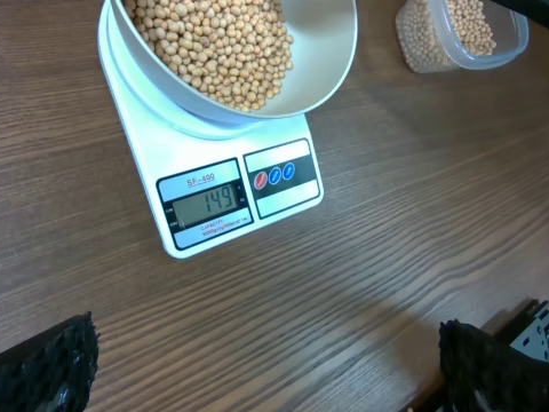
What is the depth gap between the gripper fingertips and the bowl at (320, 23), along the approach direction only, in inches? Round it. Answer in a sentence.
Measured along the approach axis, the fingertips are short of the bowl at (320, 23) by 10 in.
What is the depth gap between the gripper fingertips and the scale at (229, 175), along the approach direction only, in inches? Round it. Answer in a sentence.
Measured along the approach axis, the fingertips are short of the scale at (229, 175) by 8 in.
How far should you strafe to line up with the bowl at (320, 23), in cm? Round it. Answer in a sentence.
Lining my fingers up with the bowl at (320, 23) takes a sideways move of 3 cm right.
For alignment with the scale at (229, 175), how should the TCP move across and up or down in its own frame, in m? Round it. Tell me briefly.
It's 0.04 m left and 0.04 m down.
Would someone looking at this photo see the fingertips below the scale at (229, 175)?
Yes.
